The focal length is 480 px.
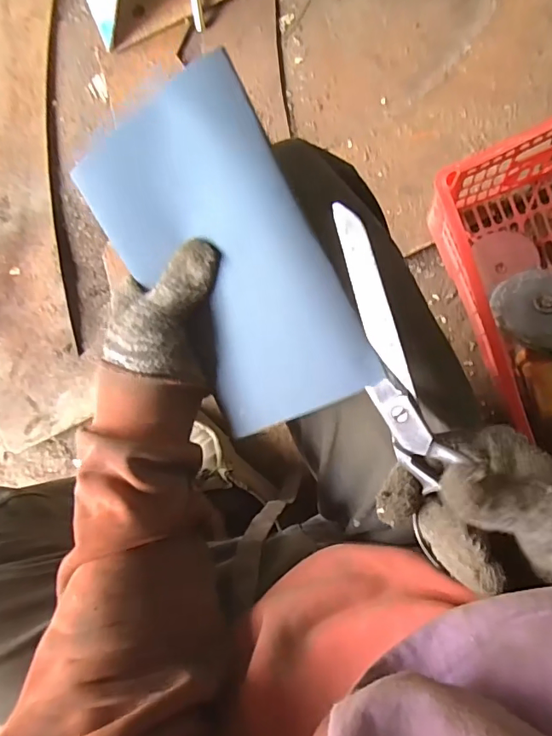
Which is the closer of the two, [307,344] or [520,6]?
[307,344]

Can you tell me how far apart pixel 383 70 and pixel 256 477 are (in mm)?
642

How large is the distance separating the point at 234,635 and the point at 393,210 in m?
0.585

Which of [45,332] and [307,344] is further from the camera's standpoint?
[45,332]

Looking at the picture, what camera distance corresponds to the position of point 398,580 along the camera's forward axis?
31.6cm

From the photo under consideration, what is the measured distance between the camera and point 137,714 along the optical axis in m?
0.263

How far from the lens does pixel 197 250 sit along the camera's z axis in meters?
0.324

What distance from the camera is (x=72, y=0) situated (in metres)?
0.811

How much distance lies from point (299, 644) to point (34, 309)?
65.2 centimetres

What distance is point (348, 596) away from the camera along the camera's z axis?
1.057ft

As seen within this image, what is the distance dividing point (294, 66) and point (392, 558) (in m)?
0.746

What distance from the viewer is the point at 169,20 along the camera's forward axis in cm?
76.7

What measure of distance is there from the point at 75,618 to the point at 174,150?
307mm

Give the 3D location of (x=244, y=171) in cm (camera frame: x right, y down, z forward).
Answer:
(-2.0, -12.4, 30.0)

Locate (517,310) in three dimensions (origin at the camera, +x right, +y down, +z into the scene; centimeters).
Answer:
(30.5, -7.3, 60.1)

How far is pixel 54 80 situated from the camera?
805 millimetres

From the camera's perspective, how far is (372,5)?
2.456 ft

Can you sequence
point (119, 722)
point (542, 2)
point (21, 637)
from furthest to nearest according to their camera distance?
1. point (542, 2)
2. point (21, 637)
3. point (119, 722)

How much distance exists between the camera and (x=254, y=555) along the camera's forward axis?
42.0 cm

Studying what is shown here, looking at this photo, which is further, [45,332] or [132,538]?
[45,332]

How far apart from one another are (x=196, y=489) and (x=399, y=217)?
18.63 inches

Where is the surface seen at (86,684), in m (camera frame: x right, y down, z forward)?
(-0.112, 0.187, 0.282)

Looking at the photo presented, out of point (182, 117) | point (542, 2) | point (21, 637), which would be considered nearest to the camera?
point (182, 117)
